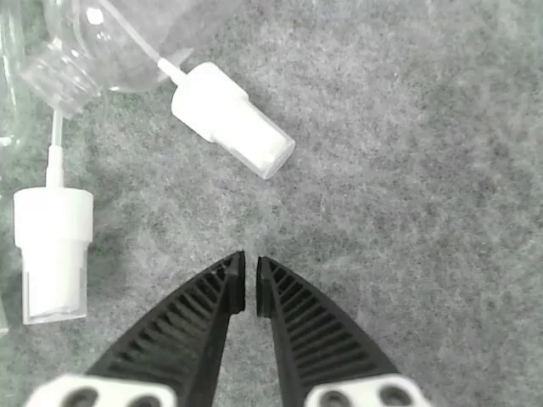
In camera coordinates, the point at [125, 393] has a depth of 7.0 centimeters.
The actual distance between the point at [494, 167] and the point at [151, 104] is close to 13.7 centimeters.
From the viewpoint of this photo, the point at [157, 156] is 15.0 centimeters away.
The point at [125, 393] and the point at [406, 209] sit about 11.3 centimeters from each other.
